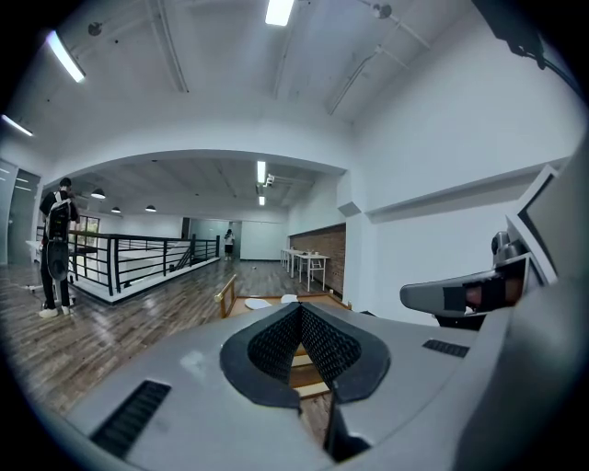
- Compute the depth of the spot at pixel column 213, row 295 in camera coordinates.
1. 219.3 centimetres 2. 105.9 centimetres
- 1. 219.3 centimetres
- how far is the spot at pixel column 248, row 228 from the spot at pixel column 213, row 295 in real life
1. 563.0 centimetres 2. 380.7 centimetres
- 2. 380.7 centimetres
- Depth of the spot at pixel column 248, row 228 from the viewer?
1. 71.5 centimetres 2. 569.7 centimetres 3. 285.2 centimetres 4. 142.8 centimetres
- 2. 569.7 centimetres
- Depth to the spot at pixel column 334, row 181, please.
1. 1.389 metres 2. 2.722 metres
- 2. 2.722 metres
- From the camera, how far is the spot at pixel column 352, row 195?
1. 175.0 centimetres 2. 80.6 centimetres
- 1. 175.0 centimetres
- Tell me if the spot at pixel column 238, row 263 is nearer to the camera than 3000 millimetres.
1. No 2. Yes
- 1. No
